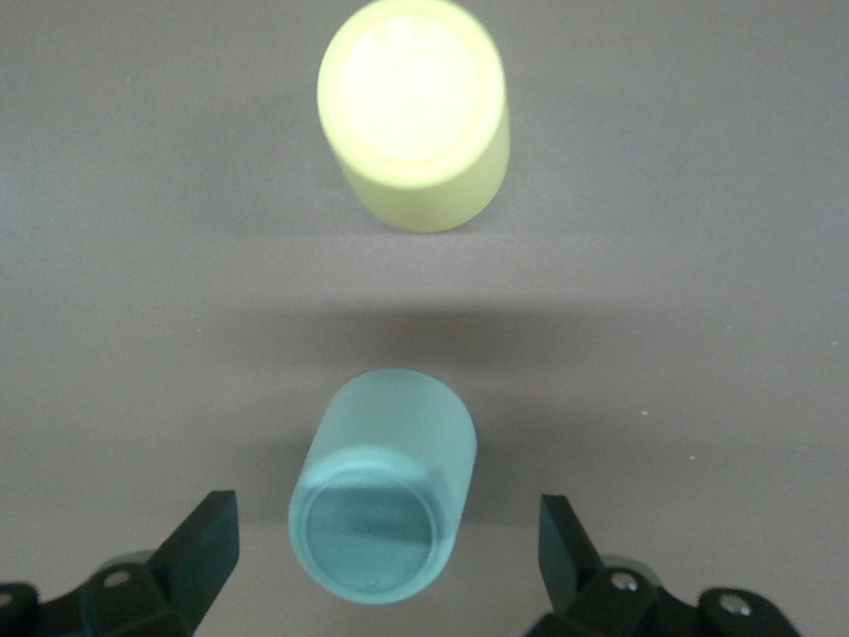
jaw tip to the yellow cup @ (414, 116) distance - 4.8 inches.
